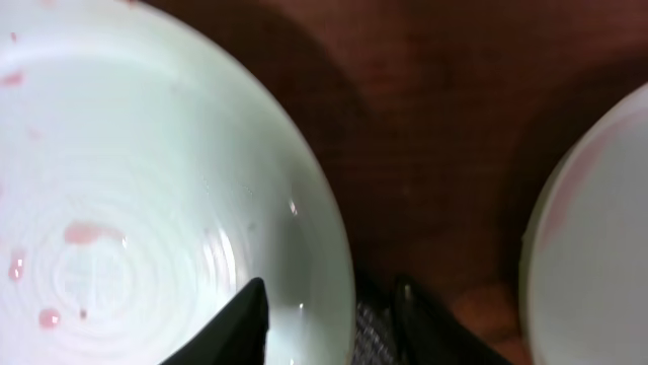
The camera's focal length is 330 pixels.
- which one closer to camera, point x=103, y=342 or point x=412, y=290?
= point x=412, y=290
- How far does point x=403, y=238 lie from the point of view of this shot in inches? Just the number.
= 5.3
- depth of point x=92, y=159
Use inches. Just the number.
= 4.4
